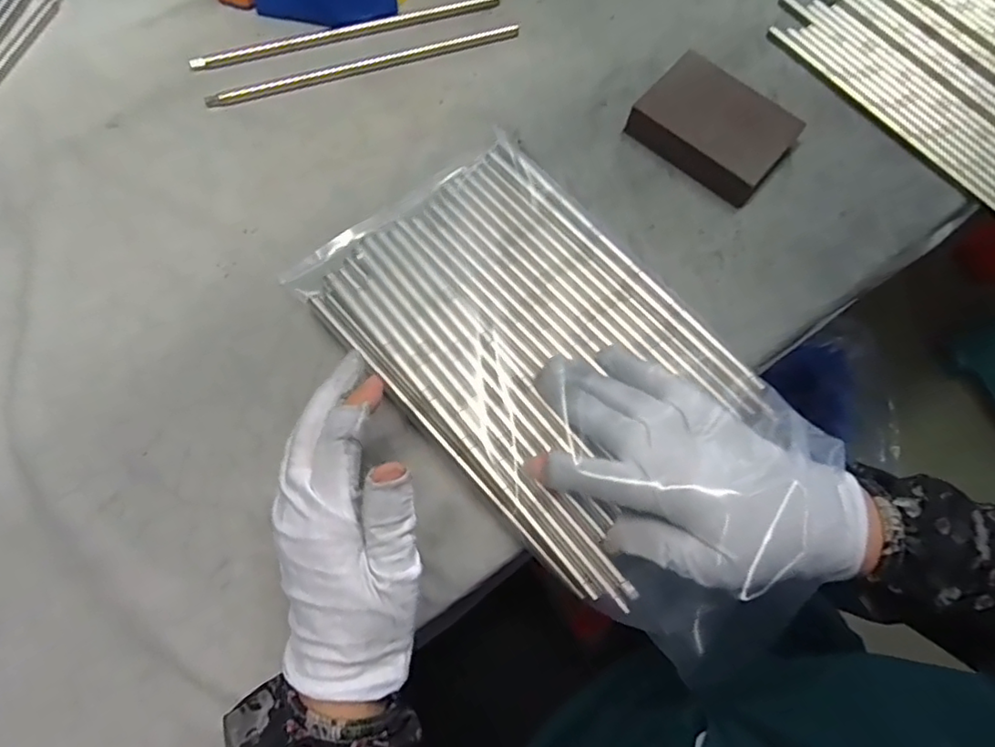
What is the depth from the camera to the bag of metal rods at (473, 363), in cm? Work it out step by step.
Opposite edges: (373, 216), (801, 609)
True size parallel to the image plane ≈ 32.7 cm
Apparent size = √((801 − 373)² + (609 − 216)²) = 581 px
Focal length ≈ 590 px
Distance = focal length × true size ÷ apparent size = 590 × 32.7 ÷ 581 = 33.2 cm
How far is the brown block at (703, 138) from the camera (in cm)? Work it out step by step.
Opposite edges: (651, 87), (773, 170)
True size parallel to the image plane ≈ 10.0 cm
Apparent size = √((773 − 651)² + (170 − 87)²) = 148 px
Distance = focal length × true size ÷ apparent size = 590 × 10.0 ÷ 148 = 39.9 cm
